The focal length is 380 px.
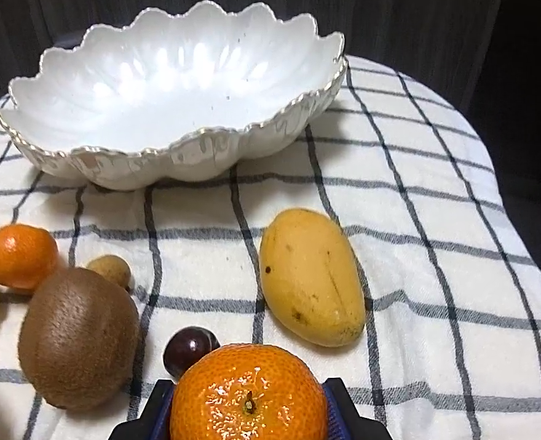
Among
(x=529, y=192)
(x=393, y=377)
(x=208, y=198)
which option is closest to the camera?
(x=393, y=377)

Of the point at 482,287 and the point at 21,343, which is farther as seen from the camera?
the point at 482,287

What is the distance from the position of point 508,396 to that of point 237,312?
0.159m

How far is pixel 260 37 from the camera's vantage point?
0.369 meters

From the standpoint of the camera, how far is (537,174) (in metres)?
0.553

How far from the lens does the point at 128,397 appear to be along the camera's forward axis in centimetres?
15.8

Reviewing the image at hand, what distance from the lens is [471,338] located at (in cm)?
18.6

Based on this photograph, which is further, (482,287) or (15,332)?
(482,287)

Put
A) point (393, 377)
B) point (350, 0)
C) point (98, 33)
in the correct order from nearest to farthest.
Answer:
point (393, 377)
point (98, 33)
point (350, 0)

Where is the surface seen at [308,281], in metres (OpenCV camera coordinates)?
(0.018, 0.028, 0.174)

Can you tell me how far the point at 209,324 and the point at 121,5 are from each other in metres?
0.792

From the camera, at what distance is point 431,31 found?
2.311 feet

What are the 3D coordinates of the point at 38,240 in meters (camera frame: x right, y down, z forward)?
(-0.130, 0.007, 0.186)

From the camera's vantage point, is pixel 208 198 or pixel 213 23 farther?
pixel 213 23

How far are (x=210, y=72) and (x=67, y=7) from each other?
1.972ft

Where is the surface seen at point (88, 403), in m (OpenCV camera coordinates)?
(-0.079, 0.076, 0.136)

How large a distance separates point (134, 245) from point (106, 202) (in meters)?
0.049

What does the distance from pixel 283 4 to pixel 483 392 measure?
2.525 ft

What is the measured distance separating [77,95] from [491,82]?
0.770 m

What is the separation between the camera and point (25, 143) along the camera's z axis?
0.646 feet

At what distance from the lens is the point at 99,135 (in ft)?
0.998

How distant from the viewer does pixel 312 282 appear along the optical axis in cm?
17.4

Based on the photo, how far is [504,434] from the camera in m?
0.146
